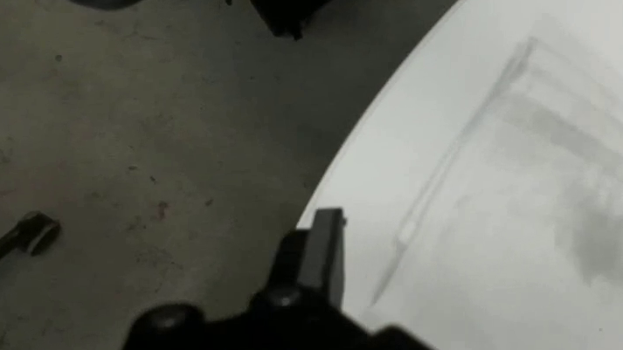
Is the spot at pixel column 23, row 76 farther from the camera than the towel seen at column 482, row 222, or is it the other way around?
The spot at pixel column 23, row 76 is deeper.
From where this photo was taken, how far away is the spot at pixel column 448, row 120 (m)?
That's 0.291 m.
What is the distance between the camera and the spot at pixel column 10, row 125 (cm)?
It's roughly 115.3 cm from the lens.
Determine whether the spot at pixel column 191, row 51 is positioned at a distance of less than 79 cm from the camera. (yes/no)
no
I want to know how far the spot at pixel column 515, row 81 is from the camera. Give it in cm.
The depth is 28.5 cm.
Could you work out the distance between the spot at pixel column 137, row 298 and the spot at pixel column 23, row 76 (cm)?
They're about 41.9 cm apart.
